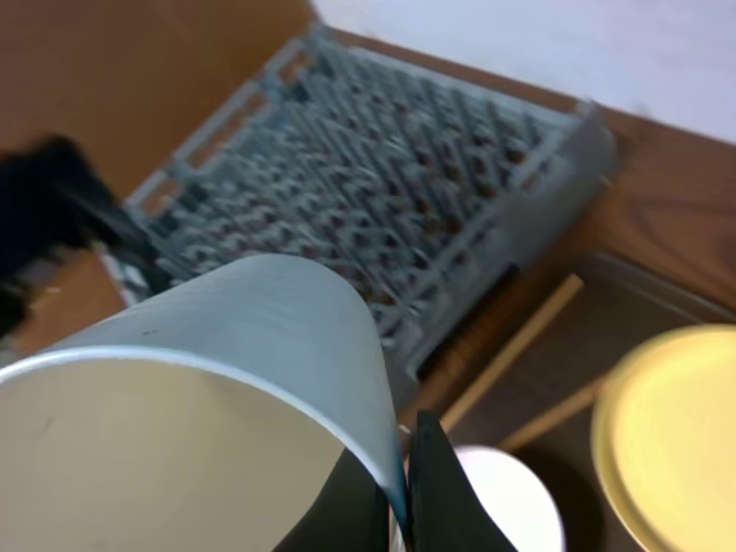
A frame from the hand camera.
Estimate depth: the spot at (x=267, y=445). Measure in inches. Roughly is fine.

Roughly 6 in.

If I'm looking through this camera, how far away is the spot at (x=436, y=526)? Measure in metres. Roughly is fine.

Roughly 0.06 m.

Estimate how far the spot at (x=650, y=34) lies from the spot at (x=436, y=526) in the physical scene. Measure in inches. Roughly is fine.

Roughly 20 in.

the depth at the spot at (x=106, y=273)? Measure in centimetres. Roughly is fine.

Roughly 85 cm.

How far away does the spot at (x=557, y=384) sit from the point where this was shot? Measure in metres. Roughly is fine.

Roughly 0.42 m.

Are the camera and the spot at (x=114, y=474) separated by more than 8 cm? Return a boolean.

True

